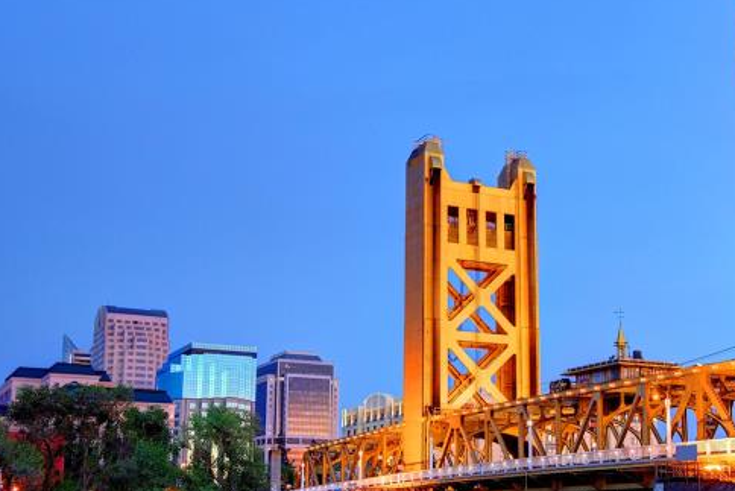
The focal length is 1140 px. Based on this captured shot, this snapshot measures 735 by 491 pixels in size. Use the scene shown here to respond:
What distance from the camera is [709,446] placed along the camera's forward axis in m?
48.5

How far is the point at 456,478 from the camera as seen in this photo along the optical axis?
71.2 m

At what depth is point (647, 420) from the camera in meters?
59.2

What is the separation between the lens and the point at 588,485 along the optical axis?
62.6 m

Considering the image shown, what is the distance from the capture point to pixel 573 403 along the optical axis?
244 ft

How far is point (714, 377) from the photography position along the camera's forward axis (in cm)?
5724

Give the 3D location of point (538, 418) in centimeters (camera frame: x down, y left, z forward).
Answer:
(1152, -1135, 7472)

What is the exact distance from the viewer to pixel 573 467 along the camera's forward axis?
5913 centimetres

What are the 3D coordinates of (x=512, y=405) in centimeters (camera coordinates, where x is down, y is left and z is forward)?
(1041, -945, 7345)

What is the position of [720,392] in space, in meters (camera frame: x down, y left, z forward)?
(7.66, -18.37, 57.65)

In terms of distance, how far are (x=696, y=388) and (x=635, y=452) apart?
4.63 metres

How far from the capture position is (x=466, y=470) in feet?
231

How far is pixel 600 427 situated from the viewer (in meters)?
65.3
